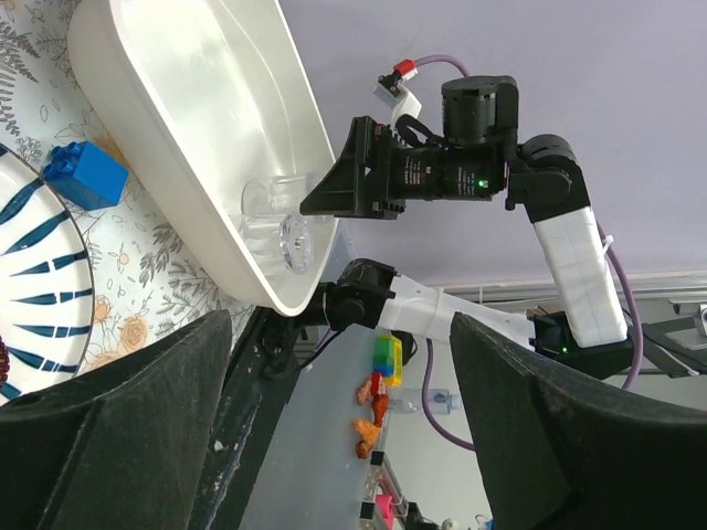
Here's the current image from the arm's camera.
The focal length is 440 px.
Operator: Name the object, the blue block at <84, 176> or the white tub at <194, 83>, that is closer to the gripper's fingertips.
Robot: The blue block.
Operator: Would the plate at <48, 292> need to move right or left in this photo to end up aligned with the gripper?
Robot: Right.
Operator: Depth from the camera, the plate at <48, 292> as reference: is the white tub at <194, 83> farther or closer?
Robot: Farther.
